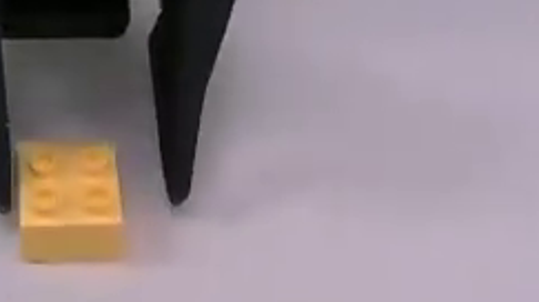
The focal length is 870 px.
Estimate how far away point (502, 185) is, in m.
0.33
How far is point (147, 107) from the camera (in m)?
0.34
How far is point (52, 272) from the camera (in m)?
0.28
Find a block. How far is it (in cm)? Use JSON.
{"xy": [69, 187], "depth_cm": 27.9}
